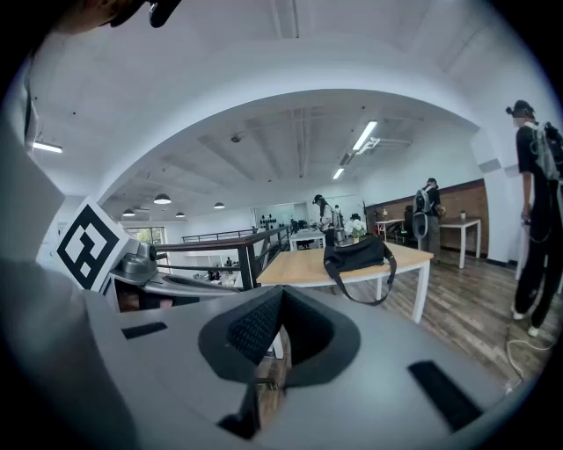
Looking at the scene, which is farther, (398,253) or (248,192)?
(248,192)

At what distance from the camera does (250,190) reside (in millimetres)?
5445

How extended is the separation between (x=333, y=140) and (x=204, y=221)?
5881mm

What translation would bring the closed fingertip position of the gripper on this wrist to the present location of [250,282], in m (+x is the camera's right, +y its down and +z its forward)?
(-0.241, 0.409, 0.832)

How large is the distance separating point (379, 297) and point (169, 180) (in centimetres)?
653.5

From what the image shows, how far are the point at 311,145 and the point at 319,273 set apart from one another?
13.803 ft

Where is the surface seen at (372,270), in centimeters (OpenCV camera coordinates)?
(52.7, 28.7, 67.1)

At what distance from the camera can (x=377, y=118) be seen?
200.2 cm

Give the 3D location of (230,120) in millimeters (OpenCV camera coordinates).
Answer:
(-516, -998, 1077)

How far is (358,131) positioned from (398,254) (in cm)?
352.2

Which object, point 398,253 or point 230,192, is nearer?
point 398,253

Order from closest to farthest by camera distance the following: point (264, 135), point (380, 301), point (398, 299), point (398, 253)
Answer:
1. point (380, 301)
2. point (398, 253)
3. point (398, 299)
4. point (264, 135)

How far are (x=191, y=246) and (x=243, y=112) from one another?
1.299m

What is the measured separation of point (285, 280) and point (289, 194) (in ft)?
15.849

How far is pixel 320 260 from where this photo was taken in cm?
101.3

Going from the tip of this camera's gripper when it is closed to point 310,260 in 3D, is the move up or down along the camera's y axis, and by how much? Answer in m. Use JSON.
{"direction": "down", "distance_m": 0.269}

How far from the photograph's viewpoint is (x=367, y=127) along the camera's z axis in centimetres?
212.0

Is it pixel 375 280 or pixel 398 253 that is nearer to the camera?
pixel 398 253

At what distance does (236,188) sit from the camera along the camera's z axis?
5441 mm

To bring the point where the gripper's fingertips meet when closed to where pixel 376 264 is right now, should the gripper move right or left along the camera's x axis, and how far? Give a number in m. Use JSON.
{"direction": "right", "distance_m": 0.579}

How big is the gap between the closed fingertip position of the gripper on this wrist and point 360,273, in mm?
767

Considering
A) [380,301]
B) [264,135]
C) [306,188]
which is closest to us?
[380,301]

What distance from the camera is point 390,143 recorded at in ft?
8.252

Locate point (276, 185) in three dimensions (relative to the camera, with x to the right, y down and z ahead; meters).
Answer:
(-0.268, -1.494, 5.415)

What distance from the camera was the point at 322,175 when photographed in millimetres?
5259

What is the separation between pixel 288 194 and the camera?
5353 millimetres

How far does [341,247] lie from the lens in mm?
744
